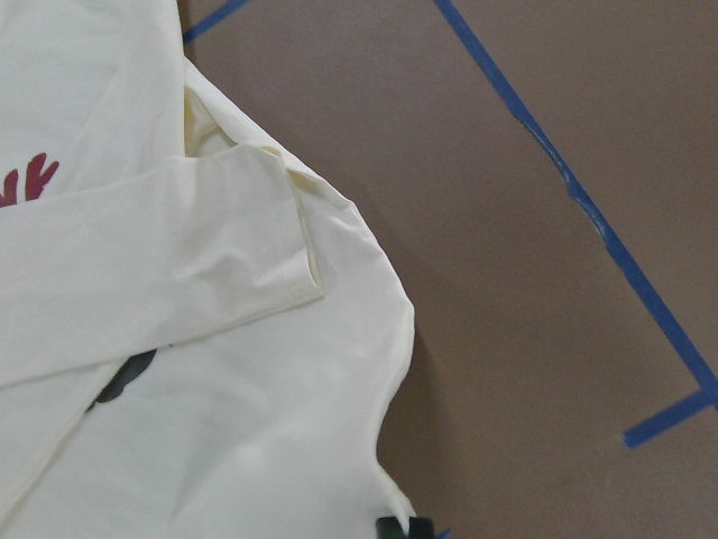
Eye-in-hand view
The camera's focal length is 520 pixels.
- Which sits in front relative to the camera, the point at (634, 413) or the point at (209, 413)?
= point at (634, 413)
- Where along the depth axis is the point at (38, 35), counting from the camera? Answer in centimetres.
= 41.8
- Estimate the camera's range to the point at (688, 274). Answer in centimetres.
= 31.1
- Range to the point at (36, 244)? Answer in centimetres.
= 38.9
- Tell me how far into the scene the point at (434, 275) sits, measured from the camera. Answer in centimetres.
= 34.0
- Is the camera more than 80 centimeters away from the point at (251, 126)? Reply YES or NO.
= NO
